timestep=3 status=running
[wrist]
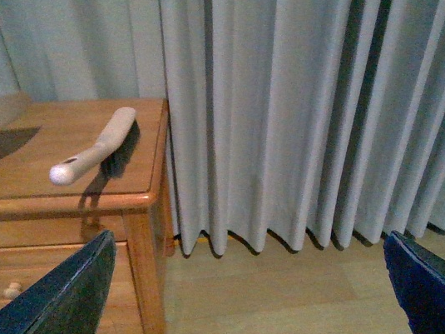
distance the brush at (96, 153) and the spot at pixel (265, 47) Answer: Around 48.3cm.
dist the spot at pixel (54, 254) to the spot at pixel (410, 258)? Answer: Close to 52.9cm.
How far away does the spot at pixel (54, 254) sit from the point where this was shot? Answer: 50.3cm.
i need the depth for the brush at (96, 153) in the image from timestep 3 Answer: Approximately 43.1cm.
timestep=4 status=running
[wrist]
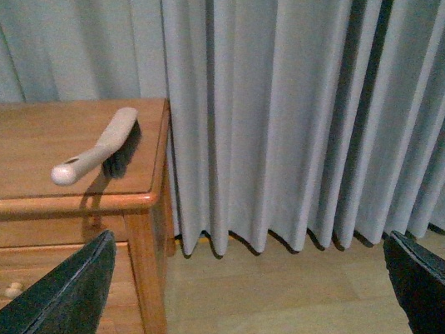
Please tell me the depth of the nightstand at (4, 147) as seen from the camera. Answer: The depth is 56.0cm.
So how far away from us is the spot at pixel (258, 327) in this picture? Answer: Maybe 81.5cm.
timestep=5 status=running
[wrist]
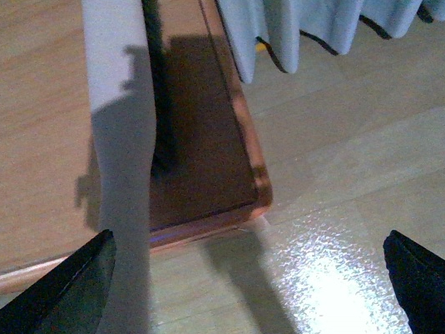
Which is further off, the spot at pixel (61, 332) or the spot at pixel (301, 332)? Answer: The spot at pixel (301, 332), by depth.
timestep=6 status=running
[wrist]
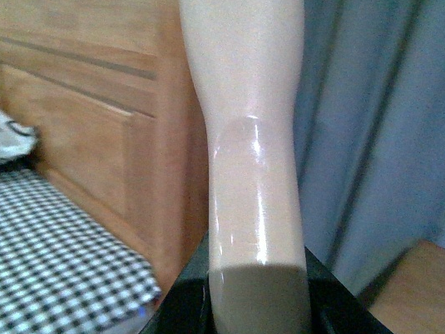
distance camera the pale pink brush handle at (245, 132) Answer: I'd estimate 8.1cm.
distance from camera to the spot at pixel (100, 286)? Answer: 47.6cm from the camera.
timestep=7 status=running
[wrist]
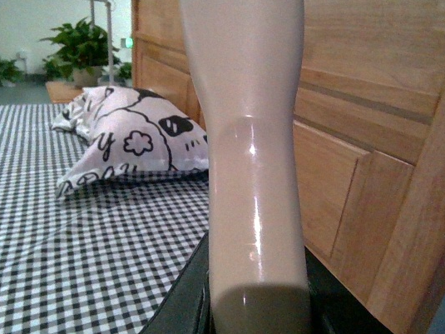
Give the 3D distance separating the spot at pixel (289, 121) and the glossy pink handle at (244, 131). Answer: ~1.5cm
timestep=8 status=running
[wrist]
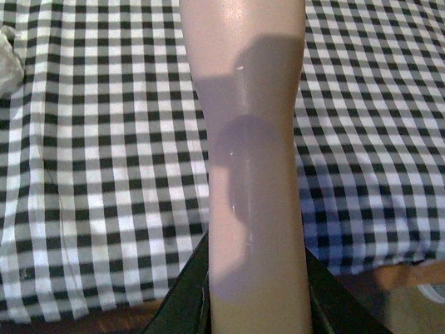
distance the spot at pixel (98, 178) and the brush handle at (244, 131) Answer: About 20.5cm.
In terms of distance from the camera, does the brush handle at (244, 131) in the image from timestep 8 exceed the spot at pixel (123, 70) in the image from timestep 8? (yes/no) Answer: No
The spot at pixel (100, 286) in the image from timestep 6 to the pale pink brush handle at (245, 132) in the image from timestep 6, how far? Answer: Close to 47.2cm.
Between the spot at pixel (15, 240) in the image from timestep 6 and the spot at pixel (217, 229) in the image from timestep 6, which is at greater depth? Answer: The spot at pixel (15, 240) in the image from timestep 6.
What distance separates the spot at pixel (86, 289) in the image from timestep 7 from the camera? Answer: About 50.3cm.
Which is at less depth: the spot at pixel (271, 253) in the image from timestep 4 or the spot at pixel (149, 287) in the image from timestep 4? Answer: The spot at pixel (149, 287) in the image from timestep 4 is closer to the camera.
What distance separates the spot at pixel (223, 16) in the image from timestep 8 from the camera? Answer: About 8.9cm.
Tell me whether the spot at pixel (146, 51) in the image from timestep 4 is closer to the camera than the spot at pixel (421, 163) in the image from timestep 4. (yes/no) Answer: Yes
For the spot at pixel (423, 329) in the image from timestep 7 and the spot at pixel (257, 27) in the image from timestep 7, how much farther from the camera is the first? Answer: It's 35.3cm farther away.
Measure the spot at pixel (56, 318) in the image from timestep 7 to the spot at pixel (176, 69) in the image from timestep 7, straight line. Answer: I'd say 79.8cm.
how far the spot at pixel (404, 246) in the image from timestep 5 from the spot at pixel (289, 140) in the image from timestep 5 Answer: Looks like 64.9cm.
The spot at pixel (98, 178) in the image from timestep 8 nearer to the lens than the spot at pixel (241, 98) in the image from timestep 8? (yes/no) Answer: No
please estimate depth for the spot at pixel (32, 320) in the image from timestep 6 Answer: I'd say 41.0cm.
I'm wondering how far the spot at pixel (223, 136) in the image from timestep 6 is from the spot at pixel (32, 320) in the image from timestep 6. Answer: Just about 45.2cm.
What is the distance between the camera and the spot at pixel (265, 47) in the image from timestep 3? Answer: Estimated at 75.0cm.
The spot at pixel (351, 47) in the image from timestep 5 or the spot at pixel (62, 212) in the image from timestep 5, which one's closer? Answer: The spot at pixel (62, 212) in the image from timestep 5 is closer.
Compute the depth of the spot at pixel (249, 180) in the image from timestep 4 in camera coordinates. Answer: Estimated at 93.9cm.
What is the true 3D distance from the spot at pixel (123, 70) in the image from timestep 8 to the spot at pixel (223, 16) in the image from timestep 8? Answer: roughly 22.9cm
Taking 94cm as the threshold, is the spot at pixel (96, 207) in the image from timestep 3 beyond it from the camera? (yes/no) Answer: No
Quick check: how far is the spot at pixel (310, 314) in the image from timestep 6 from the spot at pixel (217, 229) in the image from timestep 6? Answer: I'd say 2.7cm.
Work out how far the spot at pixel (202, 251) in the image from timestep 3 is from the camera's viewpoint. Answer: 105.7cm or so.
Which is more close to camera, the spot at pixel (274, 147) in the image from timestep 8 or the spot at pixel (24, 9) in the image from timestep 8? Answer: That's the spot at pixel (274, 147) in the image from timestep 8.
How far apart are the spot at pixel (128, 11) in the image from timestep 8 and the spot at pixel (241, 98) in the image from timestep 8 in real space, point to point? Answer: Just about 29.1cm.
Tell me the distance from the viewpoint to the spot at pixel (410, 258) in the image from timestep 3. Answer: It's 8.8cm away.
